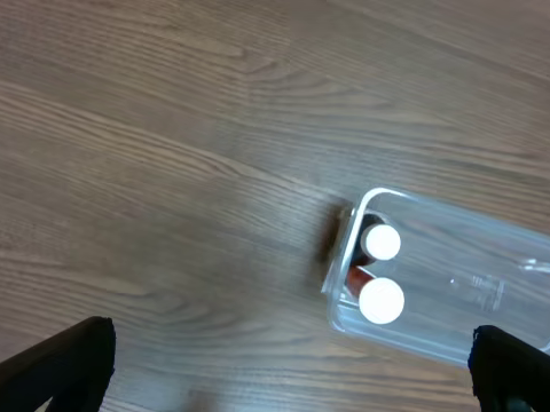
**If the gripper moves 200 millimeters in the direction it points, is it still short of the container @ [481, 272], or not? Reply YES or NO.**
YES.

**How far should the hand move laterally to line up with the container @ [481, 272] in millimeters? Reply in plain English.**
Maybe 223 millimeters right.

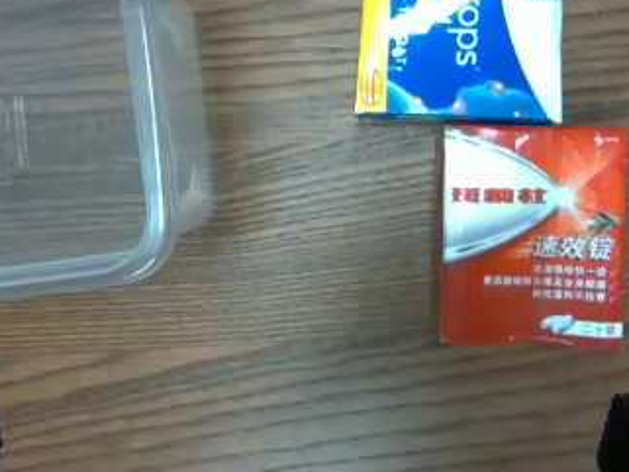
**If the gripper moves 70 millimeters in the direction it points, is it still short of the red packet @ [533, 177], or not? Reply YES or NO.**
YES.

**How far should the hand move laterally to line up with the red packet in millimeters? Reply in plain English.**
Maybe 94 millimeters right.

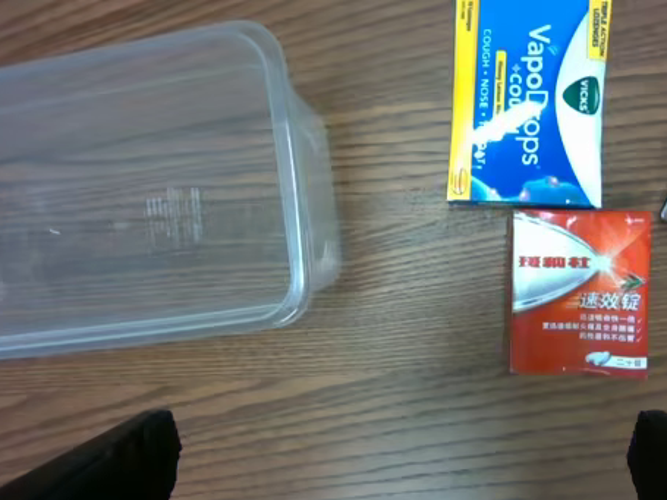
**If the gripper moves 310 millimeters in the direction it points, is it still short of the container @ [132, 153], or not? Reply YES or NO.**
NO.

**How far should the hand move laterally to line up with the red packet in millimeters? Reply in plain English.**
Maybe 95 millimeters right.

